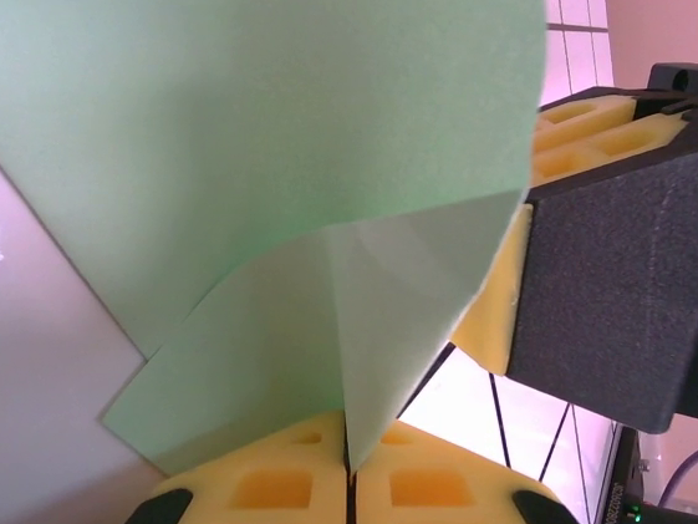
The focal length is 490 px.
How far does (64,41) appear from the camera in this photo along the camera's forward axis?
2.61 inches

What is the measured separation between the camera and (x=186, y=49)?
81 millimetres

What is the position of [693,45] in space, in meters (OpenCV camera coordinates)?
(0.326, -0.205, 0.462)

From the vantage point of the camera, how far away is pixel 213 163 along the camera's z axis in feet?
0.279

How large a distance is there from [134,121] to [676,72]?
0.426ft

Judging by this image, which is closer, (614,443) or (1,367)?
(1,367)

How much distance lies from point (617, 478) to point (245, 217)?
391 mm

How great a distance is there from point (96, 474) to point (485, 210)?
65 millimetres

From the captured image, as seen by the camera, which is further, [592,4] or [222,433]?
[592,4]

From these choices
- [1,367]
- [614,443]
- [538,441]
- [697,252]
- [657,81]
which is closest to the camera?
[1,367]

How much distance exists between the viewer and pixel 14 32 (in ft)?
0.202

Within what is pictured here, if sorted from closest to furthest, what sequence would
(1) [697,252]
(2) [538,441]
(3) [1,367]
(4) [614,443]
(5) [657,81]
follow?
(3) [1,367] → (1) [697,252] → (5) [657,81] → (2) [538,441] → (4) [614,443]

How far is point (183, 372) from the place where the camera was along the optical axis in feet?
0.261

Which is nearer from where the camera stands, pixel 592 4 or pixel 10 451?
pixel 10 451

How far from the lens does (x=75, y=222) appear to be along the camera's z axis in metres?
0.067

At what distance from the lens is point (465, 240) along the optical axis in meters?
0.068

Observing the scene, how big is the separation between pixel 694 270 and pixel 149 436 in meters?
0.092

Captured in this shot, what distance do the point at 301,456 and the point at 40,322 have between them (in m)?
0.040

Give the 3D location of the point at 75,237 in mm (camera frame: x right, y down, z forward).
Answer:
(-38, -3, 67)

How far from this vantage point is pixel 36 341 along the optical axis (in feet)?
0.205

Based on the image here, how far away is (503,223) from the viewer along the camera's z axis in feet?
0.217

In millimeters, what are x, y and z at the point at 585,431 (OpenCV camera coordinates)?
(147, 105, 306)

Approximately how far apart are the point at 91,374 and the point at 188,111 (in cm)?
4.4
